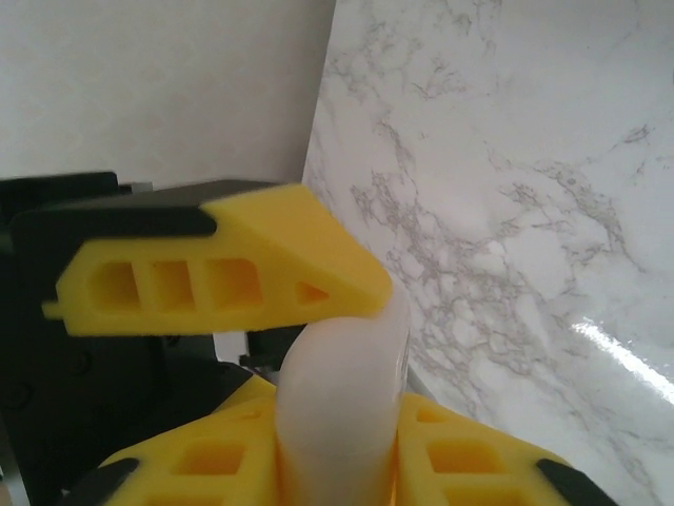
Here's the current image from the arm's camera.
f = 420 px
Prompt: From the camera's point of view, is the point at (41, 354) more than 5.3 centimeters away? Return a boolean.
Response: True

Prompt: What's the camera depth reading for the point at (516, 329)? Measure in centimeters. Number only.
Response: 32

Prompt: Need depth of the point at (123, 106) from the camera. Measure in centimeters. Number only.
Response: 58

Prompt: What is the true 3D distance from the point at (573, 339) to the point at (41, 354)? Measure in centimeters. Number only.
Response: 29

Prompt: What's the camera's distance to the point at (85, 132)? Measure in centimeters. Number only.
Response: 57

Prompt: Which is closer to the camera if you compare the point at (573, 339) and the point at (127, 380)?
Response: point at (127, 380)

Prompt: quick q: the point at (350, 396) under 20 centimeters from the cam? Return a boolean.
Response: True

